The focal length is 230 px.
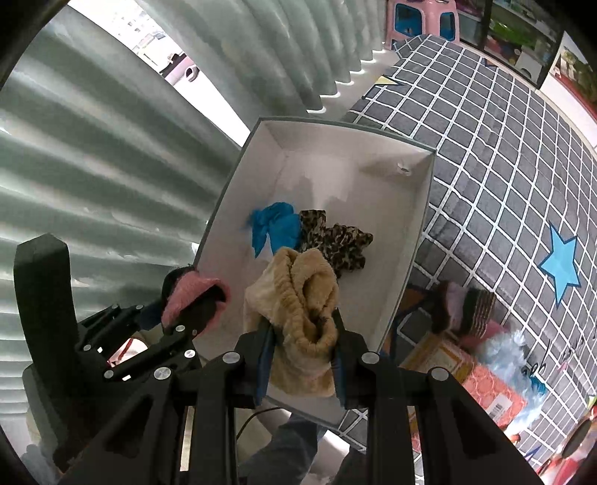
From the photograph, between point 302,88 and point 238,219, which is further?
point 302,88

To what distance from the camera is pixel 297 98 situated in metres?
0.754

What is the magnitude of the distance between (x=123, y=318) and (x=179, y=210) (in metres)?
0.728

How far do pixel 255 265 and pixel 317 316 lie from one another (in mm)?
210

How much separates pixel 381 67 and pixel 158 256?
1.398 m

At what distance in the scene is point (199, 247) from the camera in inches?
8.83

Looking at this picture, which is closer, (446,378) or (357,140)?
(446,378)

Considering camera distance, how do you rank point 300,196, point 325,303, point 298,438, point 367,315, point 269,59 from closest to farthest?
1. point 325,303
2. point 367,315
3. point 300,196
4. point 298,438
5. point 269,59

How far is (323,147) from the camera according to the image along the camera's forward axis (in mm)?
255

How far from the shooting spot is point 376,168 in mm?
257

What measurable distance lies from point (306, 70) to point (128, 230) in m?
0.877

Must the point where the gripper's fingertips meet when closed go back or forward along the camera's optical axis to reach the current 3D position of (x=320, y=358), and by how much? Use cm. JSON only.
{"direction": "back", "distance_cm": 3.9}

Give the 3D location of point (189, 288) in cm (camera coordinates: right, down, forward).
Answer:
(-8.2, 2.5, 15.4)

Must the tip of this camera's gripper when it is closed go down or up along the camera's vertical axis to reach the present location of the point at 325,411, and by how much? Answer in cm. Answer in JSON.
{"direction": "down", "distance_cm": 11.0}

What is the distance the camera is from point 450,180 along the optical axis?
247 millimetres

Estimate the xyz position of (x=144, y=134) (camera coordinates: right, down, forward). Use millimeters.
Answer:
(-416, -320, 444)

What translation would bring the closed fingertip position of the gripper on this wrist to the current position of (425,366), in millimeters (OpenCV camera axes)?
(115, 67, 43)

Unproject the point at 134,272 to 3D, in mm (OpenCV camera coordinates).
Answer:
(-652, 70, 723)

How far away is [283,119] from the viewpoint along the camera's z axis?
0.223m

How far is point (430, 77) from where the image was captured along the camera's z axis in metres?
0.265

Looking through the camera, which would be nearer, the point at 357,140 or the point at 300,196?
the point at 357,140

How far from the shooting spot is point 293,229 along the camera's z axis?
261 millimetres

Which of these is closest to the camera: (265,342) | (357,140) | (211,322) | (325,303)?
(265,342)

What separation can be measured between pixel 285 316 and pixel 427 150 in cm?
19.6

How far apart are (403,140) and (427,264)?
0.147 m

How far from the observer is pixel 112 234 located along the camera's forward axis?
55.3 cm

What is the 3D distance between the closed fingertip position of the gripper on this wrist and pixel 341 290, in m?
0.148
